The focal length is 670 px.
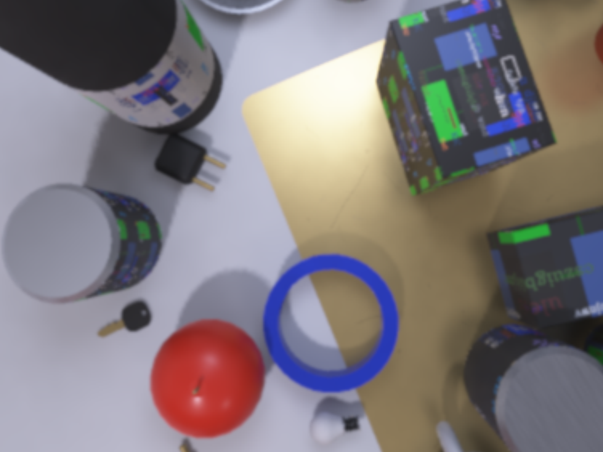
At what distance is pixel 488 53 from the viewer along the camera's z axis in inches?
14.53

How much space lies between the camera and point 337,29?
0.524 metres

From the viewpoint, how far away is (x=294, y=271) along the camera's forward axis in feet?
1.631

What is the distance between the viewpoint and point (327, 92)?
1.714 feet

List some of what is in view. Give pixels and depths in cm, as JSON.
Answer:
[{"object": "key", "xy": [129, 319], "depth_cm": 52.5}]

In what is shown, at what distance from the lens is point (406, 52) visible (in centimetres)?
37.1
